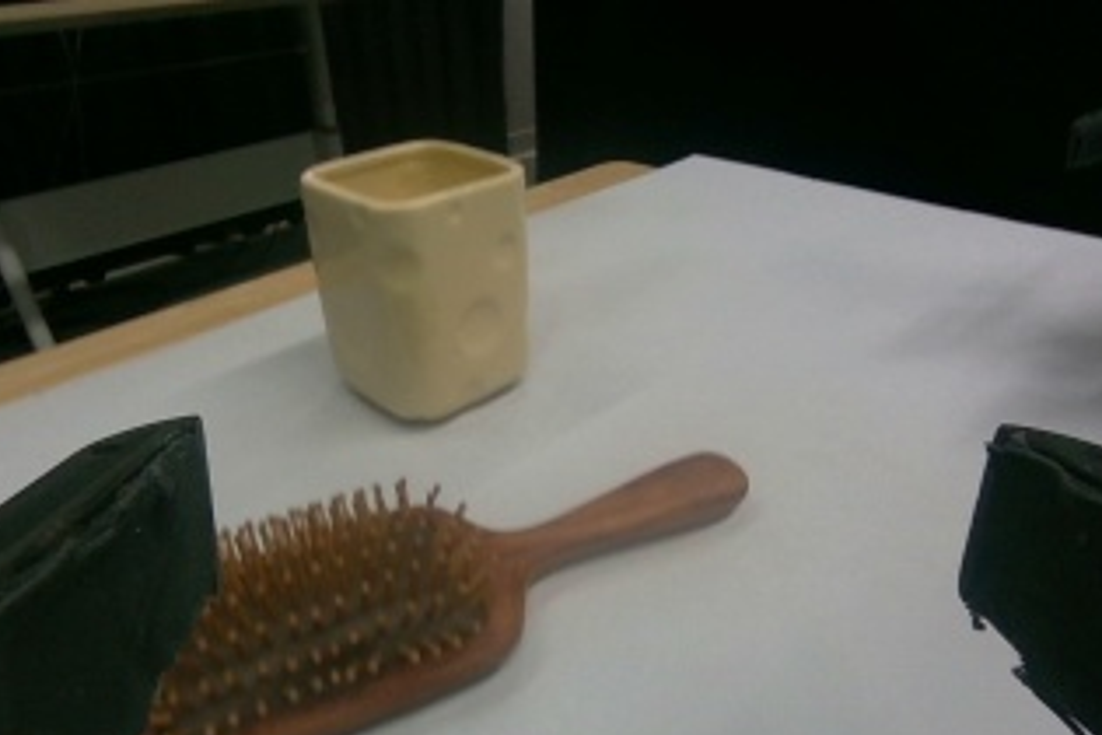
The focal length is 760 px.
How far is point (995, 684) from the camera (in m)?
0.243
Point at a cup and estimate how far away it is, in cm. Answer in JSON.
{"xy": [418, 222], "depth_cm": 31.1}
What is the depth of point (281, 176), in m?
1.844
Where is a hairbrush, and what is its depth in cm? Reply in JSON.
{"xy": [362, 617], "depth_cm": 23.9}
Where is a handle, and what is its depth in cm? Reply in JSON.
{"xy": [690, 491], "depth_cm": 29.8}
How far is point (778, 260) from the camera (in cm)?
52.4
